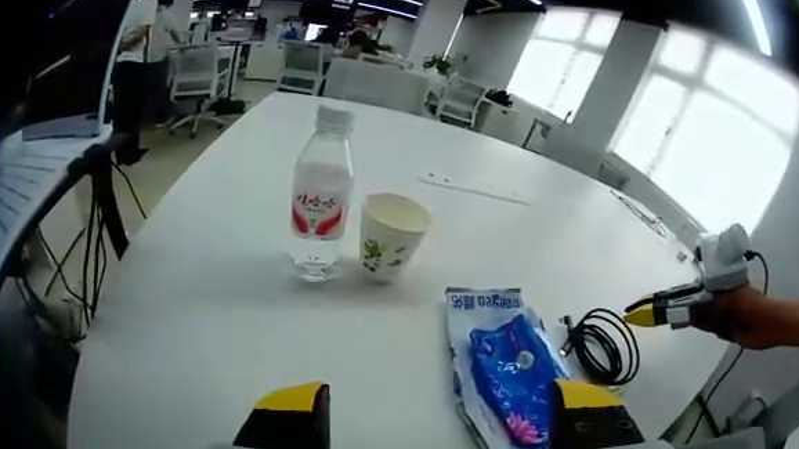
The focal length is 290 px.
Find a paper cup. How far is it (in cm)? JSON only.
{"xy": [389, 232], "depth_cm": 27.2}
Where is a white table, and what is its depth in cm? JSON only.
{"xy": [196, 330], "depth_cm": 18.7}
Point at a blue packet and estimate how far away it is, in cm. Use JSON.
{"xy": [503, 379], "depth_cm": 25.4}
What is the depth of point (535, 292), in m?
0.410
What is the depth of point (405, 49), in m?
4.753
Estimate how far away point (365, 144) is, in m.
0.624
